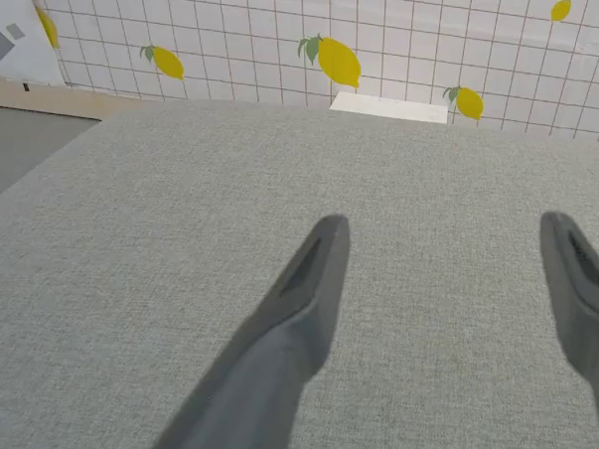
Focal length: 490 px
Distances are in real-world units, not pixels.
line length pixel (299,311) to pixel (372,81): 89.8 cm
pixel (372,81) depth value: 92.7 cm
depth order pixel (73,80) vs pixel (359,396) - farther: pixel (73,80)
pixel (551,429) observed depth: 19.5 cm
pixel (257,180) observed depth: 36.0 cm
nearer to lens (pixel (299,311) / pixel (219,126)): pixel (299,311)
